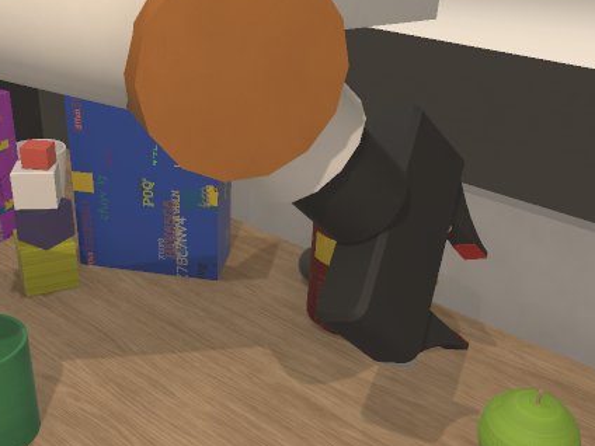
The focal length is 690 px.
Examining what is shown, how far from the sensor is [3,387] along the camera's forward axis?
467 mm

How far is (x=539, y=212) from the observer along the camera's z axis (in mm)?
660

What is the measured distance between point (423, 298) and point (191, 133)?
0.539 feet

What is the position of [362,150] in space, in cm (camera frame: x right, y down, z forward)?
(2.9, -3.3, 31.4)

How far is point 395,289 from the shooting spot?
339 millimetres

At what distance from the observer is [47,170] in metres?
0.638

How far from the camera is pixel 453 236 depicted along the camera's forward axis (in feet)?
1.369

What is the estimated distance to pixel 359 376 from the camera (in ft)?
1.971

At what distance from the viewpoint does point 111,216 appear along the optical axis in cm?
70.8

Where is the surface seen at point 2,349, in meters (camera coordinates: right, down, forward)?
(-0.226, 0.097, 0.520)

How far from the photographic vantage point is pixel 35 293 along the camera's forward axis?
2.227ft

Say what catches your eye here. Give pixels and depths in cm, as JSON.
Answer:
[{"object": "block", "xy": [38, 154], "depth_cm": 63.0}, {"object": "cube", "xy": [45, 225], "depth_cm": 64.8}]

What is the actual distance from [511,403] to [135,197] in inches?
15.92
